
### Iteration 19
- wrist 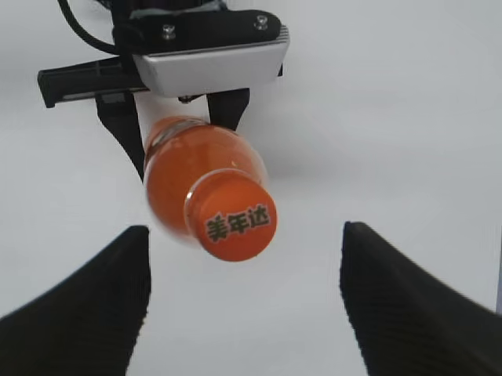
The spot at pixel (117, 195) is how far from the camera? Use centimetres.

~34.8 cm


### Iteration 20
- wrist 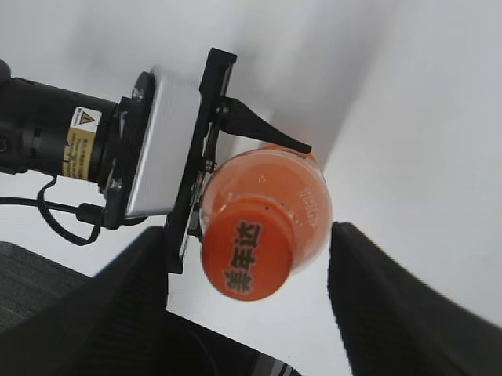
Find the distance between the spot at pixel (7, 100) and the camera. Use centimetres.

~23.0 cm

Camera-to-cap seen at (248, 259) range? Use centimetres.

~11.8 cm


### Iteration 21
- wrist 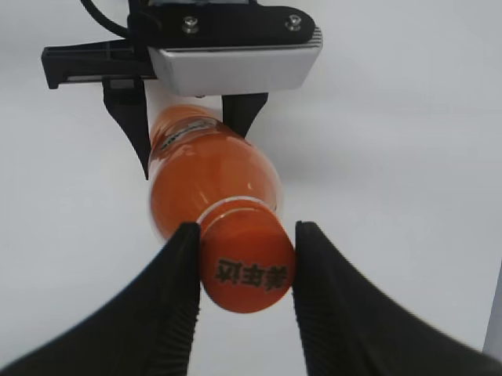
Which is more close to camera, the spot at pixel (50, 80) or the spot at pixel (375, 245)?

the spot at pixel (50, 80)

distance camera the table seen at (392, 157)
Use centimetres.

~37.9 cm

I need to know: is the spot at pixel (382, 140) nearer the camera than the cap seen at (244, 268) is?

no


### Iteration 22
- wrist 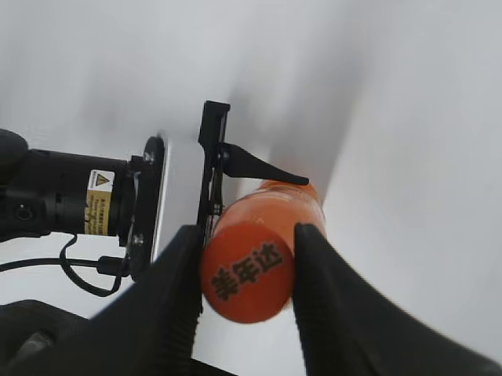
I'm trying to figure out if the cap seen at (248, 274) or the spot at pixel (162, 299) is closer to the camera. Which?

the spot at pixel (162, 299)

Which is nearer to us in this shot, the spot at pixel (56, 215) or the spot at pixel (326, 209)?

the spot at pixel (56, 215)

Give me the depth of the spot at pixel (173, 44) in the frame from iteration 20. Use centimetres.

~34.8 cm

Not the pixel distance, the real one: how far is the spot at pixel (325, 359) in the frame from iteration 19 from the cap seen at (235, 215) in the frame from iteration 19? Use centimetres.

~36.1 cm

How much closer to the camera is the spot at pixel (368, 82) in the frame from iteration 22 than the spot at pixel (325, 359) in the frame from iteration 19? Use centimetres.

7.6 cm

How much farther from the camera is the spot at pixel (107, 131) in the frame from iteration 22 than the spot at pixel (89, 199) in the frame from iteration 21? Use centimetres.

6.0 cm

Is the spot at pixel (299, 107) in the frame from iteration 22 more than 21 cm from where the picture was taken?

yes

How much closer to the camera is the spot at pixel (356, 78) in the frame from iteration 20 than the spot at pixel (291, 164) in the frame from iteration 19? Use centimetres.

5.0 cm

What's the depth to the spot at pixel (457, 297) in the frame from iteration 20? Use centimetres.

~34.6 cm

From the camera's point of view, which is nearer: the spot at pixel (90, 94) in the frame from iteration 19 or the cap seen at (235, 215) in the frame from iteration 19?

the cap seen at (235, 215) in the frame from iteration 19

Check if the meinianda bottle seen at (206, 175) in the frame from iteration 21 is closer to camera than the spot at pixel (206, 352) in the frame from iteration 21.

yes

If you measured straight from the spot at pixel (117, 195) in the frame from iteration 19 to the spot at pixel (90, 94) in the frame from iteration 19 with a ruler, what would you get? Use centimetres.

~12.0 cm

